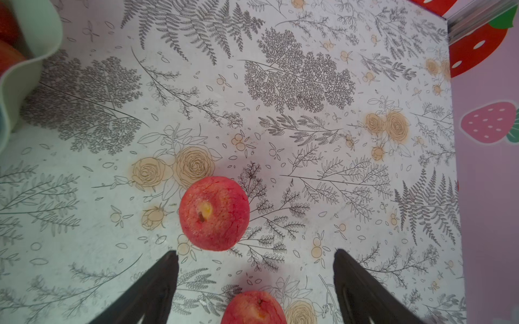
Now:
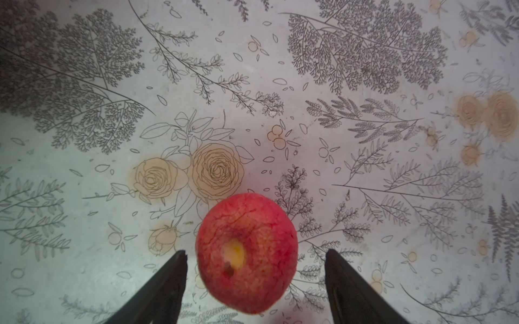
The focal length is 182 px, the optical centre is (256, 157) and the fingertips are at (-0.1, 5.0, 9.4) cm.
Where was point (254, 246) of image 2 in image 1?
[218, 202]
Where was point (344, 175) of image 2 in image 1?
[288, 168]
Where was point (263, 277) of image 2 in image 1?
[223, 220]
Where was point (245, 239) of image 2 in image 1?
[211, 199]
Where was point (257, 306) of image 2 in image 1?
[219, 240]
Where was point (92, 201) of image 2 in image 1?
[99, 189]
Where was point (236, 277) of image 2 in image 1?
[206, 222]
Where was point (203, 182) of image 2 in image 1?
[184, 174]
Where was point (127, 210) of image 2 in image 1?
[126, 196]
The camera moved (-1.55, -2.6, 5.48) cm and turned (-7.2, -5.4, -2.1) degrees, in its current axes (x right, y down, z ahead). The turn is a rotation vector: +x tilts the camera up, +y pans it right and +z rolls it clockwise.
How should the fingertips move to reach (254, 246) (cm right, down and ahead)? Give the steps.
Match in image 1: (218, 202)
Lens distortion: small
Without the rotation = (218, 202) rotated by (7.2, 5.4, 2.1) degrees = (235, 177)
Parallax in y = 177 − 246 = -69 px
Pixels from centre = 177 − 157 = 20 px
Depth = (focal length × move down − pixels from centre × move ahead) / parallax = (182 × (-2.6) − 20 × 5.48) / (-69) = (-473.2 − 109.6) / (-69) = -582.8 / (-69) = 8.4 cm
Right of the camera ≈ -0.1 cm
Down from the camera ≈ 3.9 cm
Offset = (right, down, depth) − fingertips = (-0.1, 3.9, 8.4) − (-0.1, 5.0, 9.4) = (0.0, -1.1, -1.0) cm
Between the fingers? maybe
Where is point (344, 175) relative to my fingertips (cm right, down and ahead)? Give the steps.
Match in image 1: (288, 168)
Lens distortion: small
Without the rotation = (288, 168) rotated by (7.2, 5.4, 2.1) degrees = (306, 147)
Parallax in x = 306 − 344 = -38 px
Pixels from centre = 306 − 256 = 50 px
Depth = (focal length × move right − pixels from centre × move ahead) / parallax = (182 × (-1.55) − 50 × 5.48) / (-38) = (-282.1 − 274) / (-38) = -556.1 / (-38) = 14.6 cm
Right of the camera = (x − centre x) × depth / focal length = (344 − 256) × 14.6 / 182 = 7.1 cm
Down from the camera = (y − centre y) × depth / focal length = (175 − 157) × 14.6 / 182 = 1.4 cm
Offset = (right, down, depth) − fingertips = (7.1, 1.4, 14.6) − (-0.1, 5.0, 9.4) = (7.2, -3.6, 5.2) cm
Between the fingers? no
